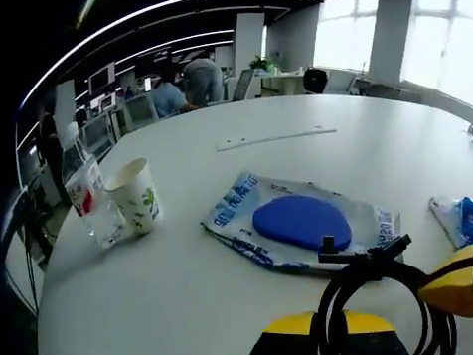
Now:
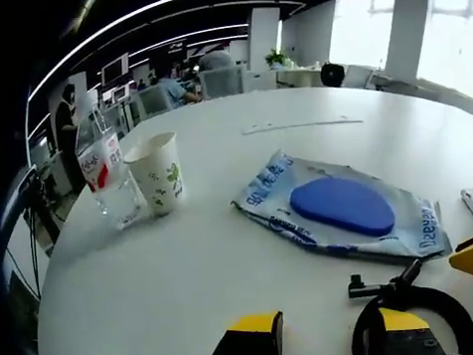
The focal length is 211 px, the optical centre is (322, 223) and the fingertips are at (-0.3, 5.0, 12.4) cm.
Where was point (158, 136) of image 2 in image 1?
[133, 163]
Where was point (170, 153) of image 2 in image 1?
[144, 180]
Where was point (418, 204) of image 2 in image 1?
[378, 218]
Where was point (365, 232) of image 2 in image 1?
[319, 249]
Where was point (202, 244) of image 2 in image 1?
[176, 263]
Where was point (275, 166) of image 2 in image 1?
[240, 187]
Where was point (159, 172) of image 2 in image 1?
[136, 198]
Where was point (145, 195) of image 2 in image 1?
[126, 217]
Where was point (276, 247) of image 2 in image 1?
[239, 266]
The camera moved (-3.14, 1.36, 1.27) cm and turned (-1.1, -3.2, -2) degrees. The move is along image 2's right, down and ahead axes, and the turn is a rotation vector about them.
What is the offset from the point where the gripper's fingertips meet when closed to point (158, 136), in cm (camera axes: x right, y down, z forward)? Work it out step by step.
Same point in image 1: (133, 163)
Lens distortion: too large to triangulate
Estimated depth ≈ 18.3 cm
Right of the camera ≈ -20.2 cm
Down from the camera ≈ -10.7 cm
Offset = (right, down, depth) - fingertips = (-20.2, -10.7, 18.3) - (-0.3, 5.0, 12.4) = (-19.9, -15.7, 5.9) cm
Between the fingers? no
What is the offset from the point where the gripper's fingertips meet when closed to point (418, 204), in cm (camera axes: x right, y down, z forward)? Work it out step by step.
Same point in image 1: (378, 218)
Lens distortion: too large to triangulate
Estimated depth ≈ 22.3 cm
Right of the camera ≈ 11.0 cm
Down from the camera ≈ -2.2 cm
Offset = (right, down, depth) - fingertips = (11.0, -2.2, 22.3) - (-0.3, 5.0, 12.4) = (11.3, -7.2, 9.9) cm
Between the fingers? no
